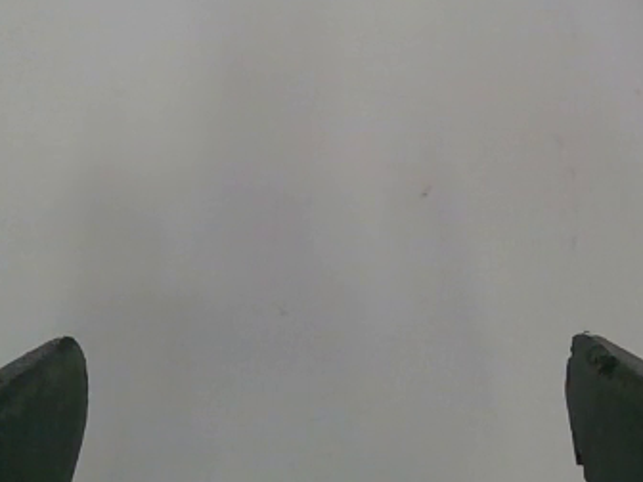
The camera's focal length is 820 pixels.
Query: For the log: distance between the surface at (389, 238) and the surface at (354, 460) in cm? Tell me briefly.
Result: Roughly 9.2 centimeters in a straight line.
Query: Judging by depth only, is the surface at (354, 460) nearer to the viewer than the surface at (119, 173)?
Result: yep
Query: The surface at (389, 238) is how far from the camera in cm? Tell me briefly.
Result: Around 31.5 centimeters.
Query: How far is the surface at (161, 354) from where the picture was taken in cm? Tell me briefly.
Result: Around 28.0 centimeters.
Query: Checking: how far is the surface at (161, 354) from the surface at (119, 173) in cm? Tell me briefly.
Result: Straight line: 8.8 centimeters.
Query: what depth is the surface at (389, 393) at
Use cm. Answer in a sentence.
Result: It's about 27.3 centimeters away.
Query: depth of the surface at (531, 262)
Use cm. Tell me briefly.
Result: Somewhere near 31.0 centimeters.
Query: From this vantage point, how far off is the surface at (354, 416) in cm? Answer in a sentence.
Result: It's about 26.8 centimeters away.
